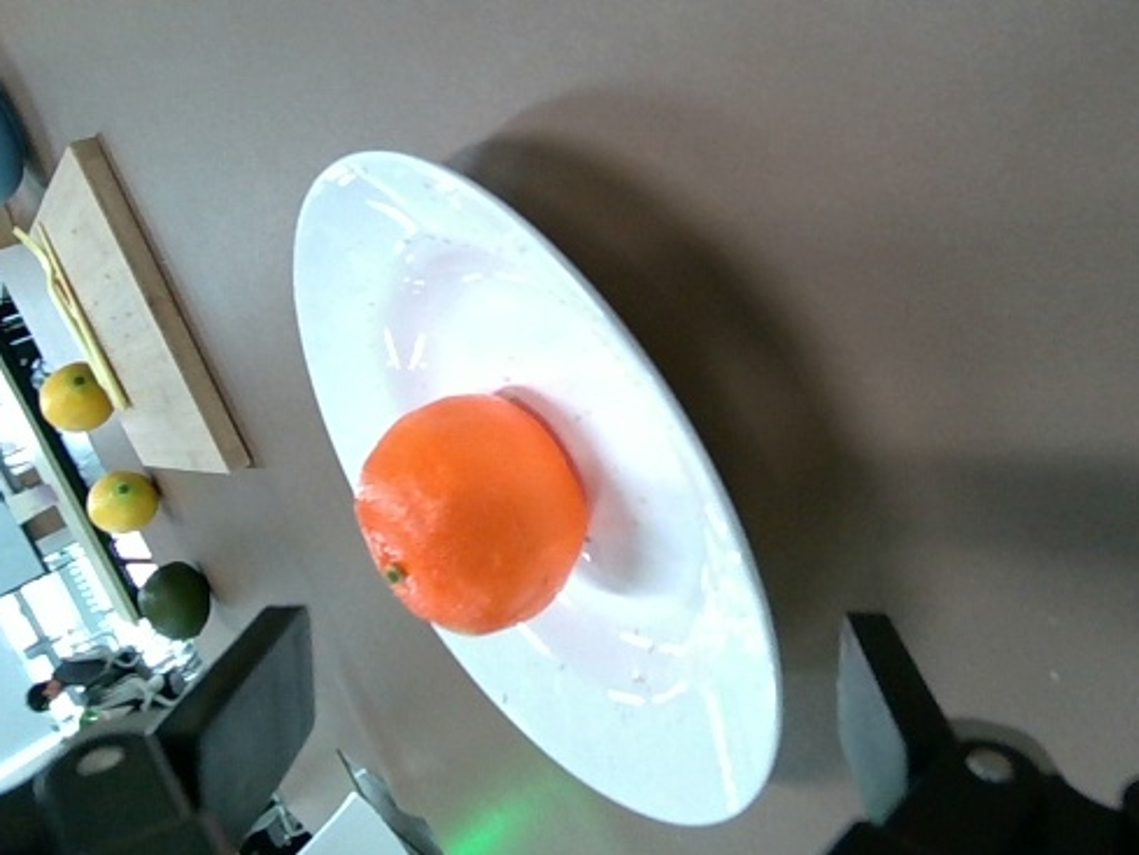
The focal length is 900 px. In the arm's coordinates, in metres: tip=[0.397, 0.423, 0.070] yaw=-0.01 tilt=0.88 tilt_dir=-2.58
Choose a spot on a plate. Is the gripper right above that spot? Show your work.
Plate: at (434, 294)
Going straight down, the gripper lands at: (728, 518)
Gap right in the image ≈ -0.142 m
Gap up in the image ≈ -0.012 m, ignoring height (the point only appears above the landing spot because of the viewpoint)
Image right, in the arm's axes = (cos(yaw), sin(yaw)) = (cos(-0.01), sin(-0.01)) = (1.000, -0.010)
Image up, in the arm's axes = (-sin(yaw), cos(yaw)) = (0.010, 1.000)
Move = gap right × image right + gap up × image up = -0.142 × (1.000, -0.010) + (-0.012) × (0.010, 1.000) = (-0.142, -0.011) m
Goal = tip + move = (0.397, 0.423) + (-0.142, -0.011) = (0.255, 0.412) m
Distance to move = √((-0.142)² + (-0.011)²) = 0.142 m
Lined up (within 0.02 m)? 0.142 ≥ 0.02, so no
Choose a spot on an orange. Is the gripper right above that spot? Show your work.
Orange: at (469, 499)
Going straight down, the gripper lands at: (728, 518)
Gap right in the image ≈ -0.085 m
Gap up in the image ≈ -0.043 m, ignoring height (the point only appears above the landing spot because of the viewpoint)
Image right, in the arm's axes = (cos(yaw), sin(yaw)) = (cos(-0.01), sin(-0.01)) = (1.000, -0.010)
Image up, in the arm's axes = (-sin(yaw), cos(yaw)) = (0.010, 1.000)
Move = gap right × image right + gap up × image up = -0.085 × (1.000, -0.010) + (-0.043) × (0.010, 1.000) = (-0.085, -0.042) m
Goal = tip + move = (0.397, 0.423) + (-0.085, -0.042) = (0.312, 0.381) m
Distance to move = √((-0.085)² + (-0.042)²) = 0.095 m
Lined up (within 0.02 m)? 0.095 ≥ 0.02, so no
